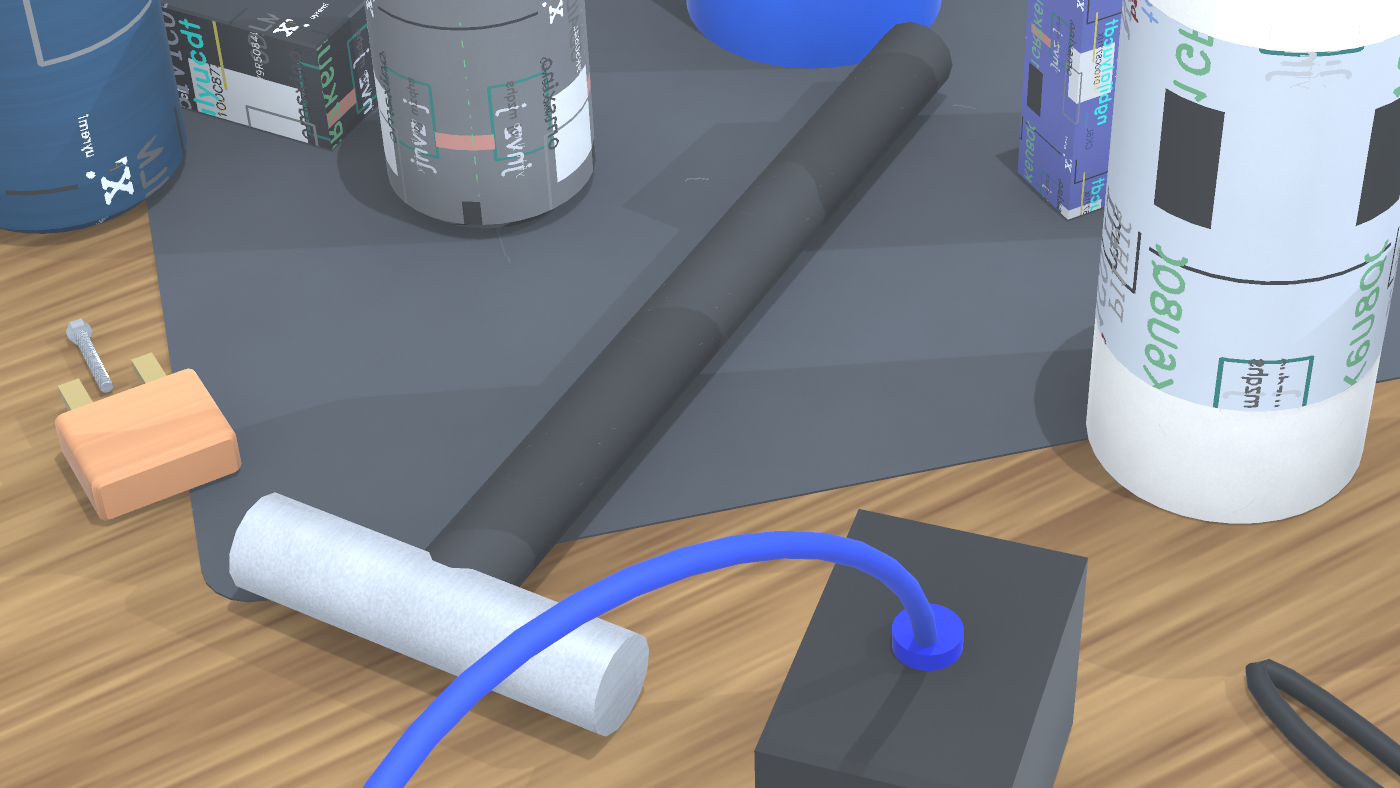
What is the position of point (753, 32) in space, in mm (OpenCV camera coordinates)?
(18, -120, 863)

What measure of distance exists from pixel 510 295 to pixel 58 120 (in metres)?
0.14

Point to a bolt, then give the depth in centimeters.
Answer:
[91, 356], 75.8 centimeters

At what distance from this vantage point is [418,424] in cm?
73.7

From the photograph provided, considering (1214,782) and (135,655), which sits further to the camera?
(135,655)

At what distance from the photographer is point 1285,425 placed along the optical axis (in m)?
0.67

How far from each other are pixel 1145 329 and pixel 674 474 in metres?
0.14

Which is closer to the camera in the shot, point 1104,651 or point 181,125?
point 1104,651

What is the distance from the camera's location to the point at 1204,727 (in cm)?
64.4

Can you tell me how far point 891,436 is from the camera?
2.385 feet

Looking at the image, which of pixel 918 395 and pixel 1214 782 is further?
pixel 918 395

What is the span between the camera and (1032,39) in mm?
781

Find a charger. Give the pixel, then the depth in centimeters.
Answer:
(145, 439), 71.2 centimeters

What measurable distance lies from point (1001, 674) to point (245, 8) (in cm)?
37.9

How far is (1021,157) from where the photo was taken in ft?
2.66

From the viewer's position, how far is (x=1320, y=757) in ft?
2.06

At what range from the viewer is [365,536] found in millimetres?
666

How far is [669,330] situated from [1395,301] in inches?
8.51

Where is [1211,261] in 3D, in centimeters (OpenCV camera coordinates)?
(12.6, -3.3, 64.3)
